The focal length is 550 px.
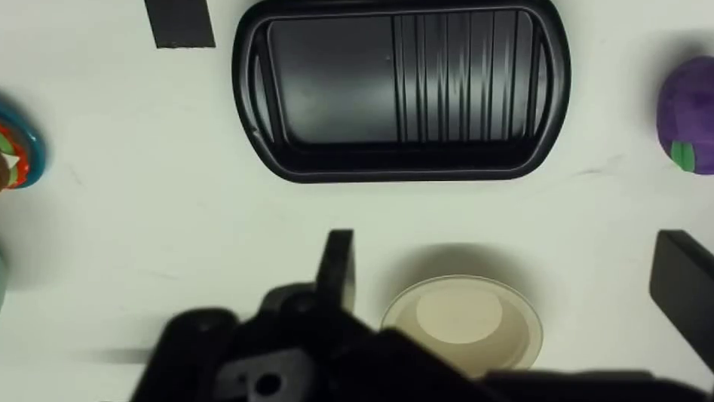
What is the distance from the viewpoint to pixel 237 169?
519 mm

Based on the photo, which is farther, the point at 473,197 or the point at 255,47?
the point at 473,197

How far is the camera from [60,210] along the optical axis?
57.2cm

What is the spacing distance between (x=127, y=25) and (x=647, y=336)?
0.58 meters

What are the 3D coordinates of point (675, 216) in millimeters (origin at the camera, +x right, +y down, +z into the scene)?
(289, 14, 486)

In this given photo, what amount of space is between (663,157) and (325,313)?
1.442 feet

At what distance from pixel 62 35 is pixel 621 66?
0.45 m

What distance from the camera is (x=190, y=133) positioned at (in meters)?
0.50

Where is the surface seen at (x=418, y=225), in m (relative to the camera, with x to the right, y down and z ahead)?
(0.059, 0.023, 0.527)

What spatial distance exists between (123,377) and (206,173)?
33.8 cm

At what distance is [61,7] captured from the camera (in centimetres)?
45.4

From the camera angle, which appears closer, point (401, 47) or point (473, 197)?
point (401, 47)

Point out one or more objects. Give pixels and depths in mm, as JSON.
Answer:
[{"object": "white bowl", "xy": [461, 314], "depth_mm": 573}, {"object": "purple toy", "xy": [711, 114], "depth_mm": 375}]

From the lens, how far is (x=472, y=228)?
1.710ft

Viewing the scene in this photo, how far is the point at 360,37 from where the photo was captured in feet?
1.43

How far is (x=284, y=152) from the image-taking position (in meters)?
0.49

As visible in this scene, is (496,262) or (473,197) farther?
(496,262)

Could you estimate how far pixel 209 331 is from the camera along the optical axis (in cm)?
10.8
